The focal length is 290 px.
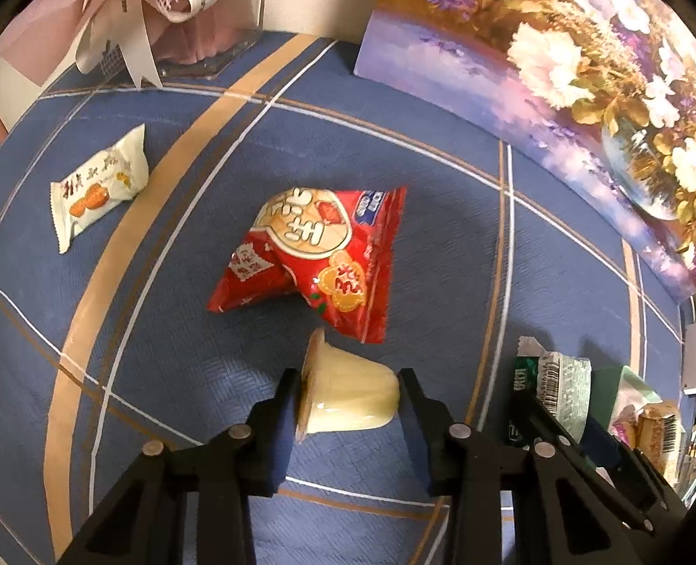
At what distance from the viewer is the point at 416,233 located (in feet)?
0.561

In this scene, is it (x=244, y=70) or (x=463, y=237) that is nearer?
(x=463, y=237)

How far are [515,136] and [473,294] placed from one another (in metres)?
0.175

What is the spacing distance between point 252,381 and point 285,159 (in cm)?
13.3

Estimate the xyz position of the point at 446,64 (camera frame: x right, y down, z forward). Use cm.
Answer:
(8.3, -18.6, 18.7)

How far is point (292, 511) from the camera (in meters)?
0.109

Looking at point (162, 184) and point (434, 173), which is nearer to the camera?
point (162, 184)

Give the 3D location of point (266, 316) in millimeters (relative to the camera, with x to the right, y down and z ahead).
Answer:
(-40, 16, 140)

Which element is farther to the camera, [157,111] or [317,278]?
[157,111]

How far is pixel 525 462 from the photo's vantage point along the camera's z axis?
6.0 cm

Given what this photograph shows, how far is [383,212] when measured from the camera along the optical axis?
4.92 inches

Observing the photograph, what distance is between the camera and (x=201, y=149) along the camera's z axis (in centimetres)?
16.7

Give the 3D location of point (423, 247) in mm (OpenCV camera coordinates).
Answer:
(44, -21, 169)

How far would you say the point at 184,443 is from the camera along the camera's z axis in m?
0.111

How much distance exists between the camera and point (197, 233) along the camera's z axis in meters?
0.147

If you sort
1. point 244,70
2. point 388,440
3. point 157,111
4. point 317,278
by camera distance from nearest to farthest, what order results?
point 317,278 < point 388,440 < point 157,111 < point 244,70

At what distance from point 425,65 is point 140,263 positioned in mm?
260

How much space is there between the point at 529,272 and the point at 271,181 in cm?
18.3

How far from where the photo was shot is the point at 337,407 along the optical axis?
93mm

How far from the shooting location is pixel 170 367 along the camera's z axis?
122 mm

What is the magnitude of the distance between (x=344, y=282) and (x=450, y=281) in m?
0.088

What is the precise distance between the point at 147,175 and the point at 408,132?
7.29 inches

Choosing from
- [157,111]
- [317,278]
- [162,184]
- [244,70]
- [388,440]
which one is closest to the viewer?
[317,278]
